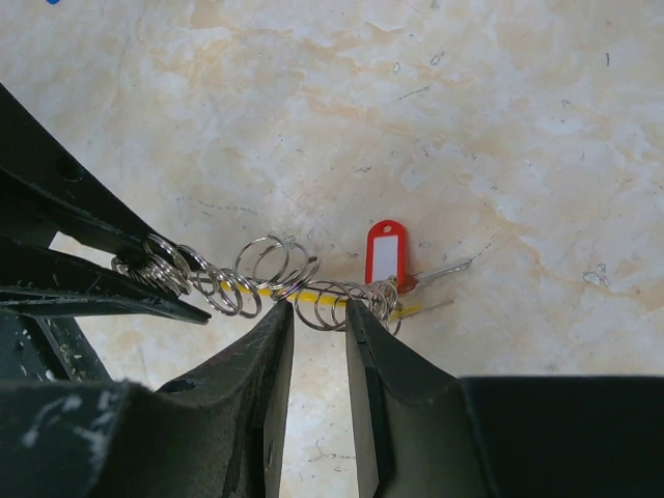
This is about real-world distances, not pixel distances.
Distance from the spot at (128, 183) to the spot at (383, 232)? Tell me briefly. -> About 20.8 cm, straight-line.
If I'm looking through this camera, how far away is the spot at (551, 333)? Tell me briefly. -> About 20.6 cm from the camera.
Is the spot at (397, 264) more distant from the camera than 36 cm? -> No.
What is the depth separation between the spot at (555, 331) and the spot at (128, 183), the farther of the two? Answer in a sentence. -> The spot at (128, 183) is 10.8 cm farther back.
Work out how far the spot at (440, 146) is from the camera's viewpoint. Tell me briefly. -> Close to 23.9 cm.
